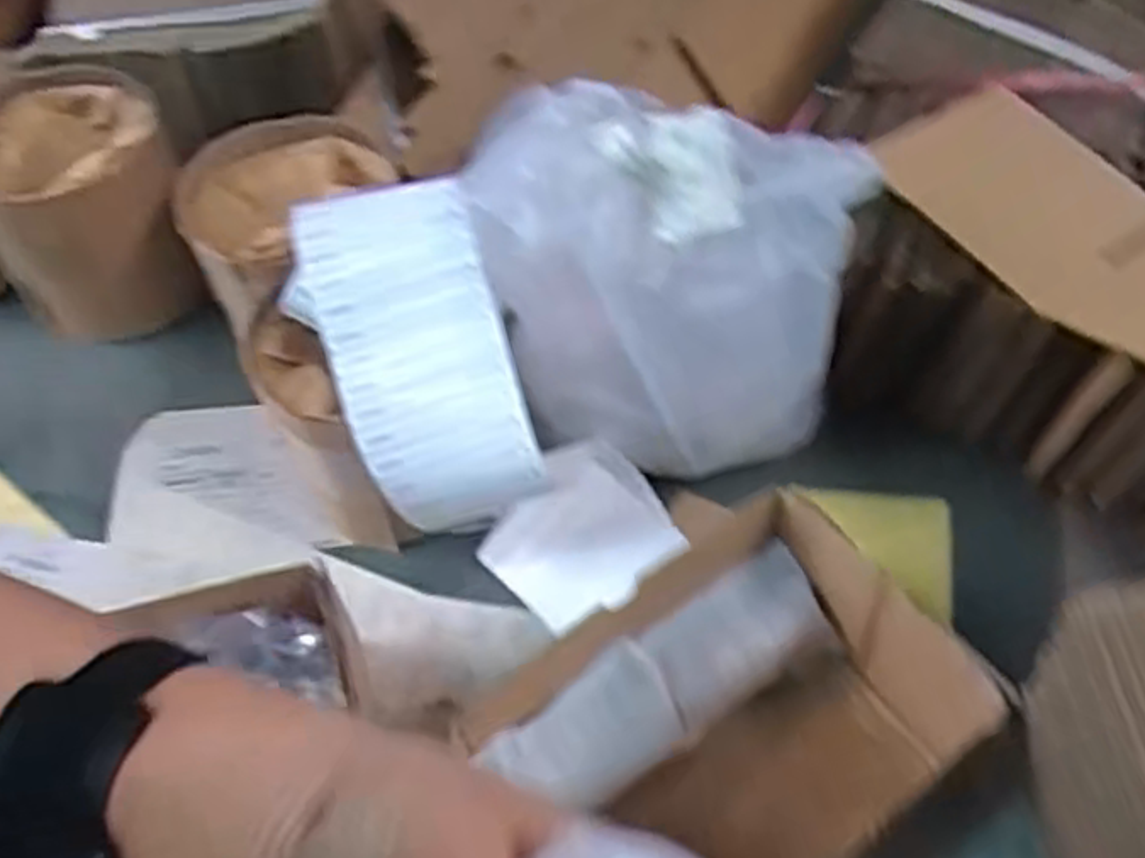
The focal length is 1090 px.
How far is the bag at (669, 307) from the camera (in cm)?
55.8
